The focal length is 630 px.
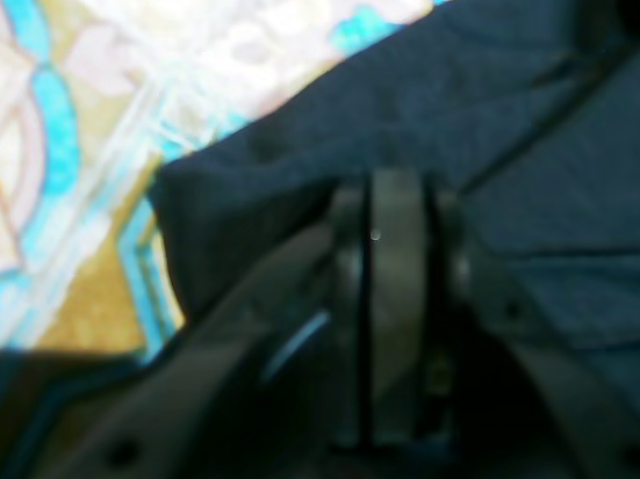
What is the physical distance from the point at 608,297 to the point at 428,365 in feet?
0.23

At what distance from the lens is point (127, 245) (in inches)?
4.45

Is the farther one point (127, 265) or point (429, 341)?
point (127, 265)

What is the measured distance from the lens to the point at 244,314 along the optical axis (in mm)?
82

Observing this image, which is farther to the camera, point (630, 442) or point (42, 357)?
point (42, 357)

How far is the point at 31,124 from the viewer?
0.11 m

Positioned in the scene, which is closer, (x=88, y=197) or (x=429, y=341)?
(x=429, y=341)

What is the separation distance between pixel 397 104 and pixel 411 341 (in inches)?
2.31

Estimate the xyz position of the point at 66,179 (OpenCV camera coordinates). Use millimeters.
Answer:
(-42, -10, 111)

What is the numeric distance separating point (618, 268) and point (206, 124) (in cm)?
9.8

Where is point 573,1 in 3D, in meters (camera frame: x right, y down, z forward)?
(0.064, -0.060, 0.155)

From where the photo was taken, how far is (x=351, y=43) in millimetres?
133

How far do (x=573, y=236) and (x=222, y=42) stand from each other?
0.279 feet

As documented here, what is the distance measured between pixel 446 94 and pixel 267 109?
3.9 cm

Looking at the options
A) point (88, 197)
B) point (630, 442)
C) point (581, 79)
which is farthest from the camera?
point (581, 79)

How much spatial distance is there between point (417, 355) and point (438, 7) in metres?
0.09

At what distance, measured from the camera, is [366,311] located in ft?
0.30

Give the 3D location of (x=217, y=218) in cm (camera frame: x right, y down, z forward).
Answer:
(-1.7, -0.4, 11.4)

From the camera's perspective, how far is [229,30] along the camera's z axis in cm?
12.5

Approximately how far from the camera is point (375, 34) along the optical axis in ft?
0.44

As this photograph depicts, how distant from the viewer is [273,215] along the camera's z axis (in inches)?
4.46

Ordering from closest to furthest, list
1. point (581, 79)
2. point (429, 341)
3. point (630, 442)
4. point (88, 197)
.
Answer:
point (630, 442), point (429, 341), point (88, 197), point (581, 79)

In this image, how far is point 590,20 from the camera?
156mm
